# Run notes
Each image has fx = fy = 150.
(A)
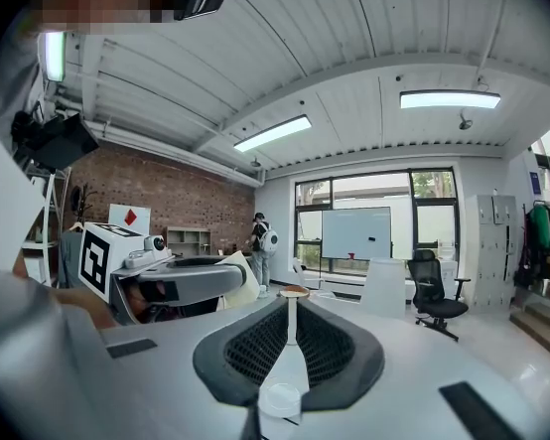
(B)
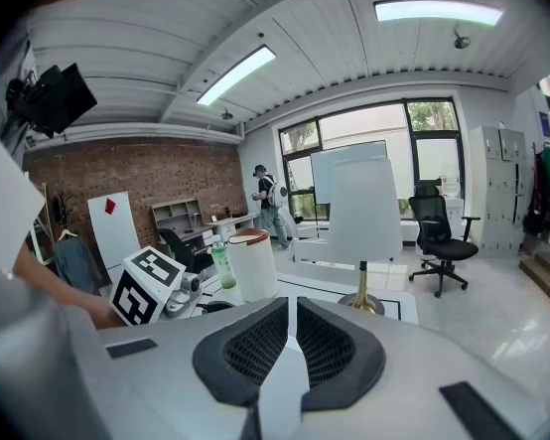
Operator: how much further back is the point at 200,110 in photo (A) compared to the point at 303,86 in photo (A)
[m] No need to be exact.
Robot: 0.5
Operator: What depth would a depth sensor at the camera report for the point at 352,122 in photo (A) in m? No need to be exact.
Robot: 1.9
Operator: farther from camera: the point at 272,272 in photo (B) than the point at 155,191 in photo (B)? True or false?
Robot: false
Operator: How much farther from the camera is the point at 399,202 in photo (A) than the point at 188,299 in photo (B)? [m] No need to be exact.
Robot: 2.3
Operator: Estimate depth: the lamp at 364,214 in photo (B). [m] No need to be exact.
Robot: 0.2
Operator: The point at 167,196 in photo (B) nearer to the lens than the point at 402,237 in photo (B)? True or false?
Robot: false
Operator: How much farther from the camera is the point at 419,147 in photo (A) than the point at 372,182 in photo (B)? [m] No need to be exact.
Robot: 1.7
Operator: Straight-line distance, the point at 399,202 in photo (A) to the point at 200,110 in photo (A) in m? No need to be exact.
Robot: 3.9
